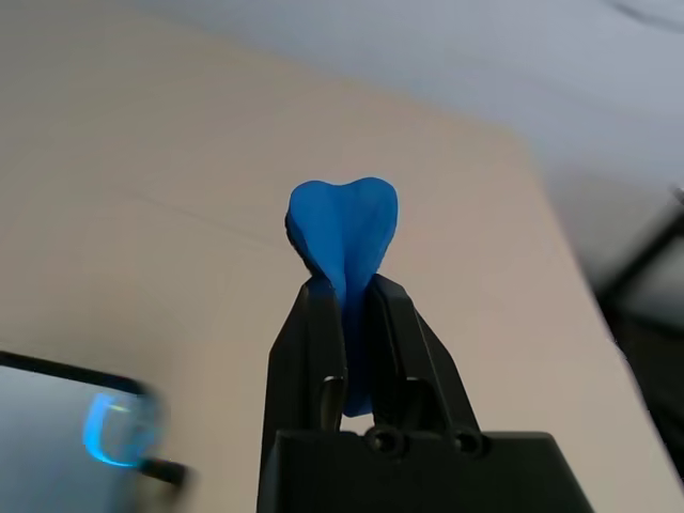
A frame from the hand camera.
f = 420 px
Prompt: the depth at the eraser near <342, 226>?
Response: approx. 131 mm

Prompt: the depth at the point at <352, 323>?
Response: approx. 120 mm

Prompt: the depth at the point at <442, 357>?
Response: approx. 97 mm

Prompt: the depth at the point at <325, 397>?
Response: approx. 84 mm

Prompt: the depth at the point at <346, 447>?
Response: approx. 65 mm

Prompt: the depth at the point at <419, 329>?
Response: approx. 103 mm

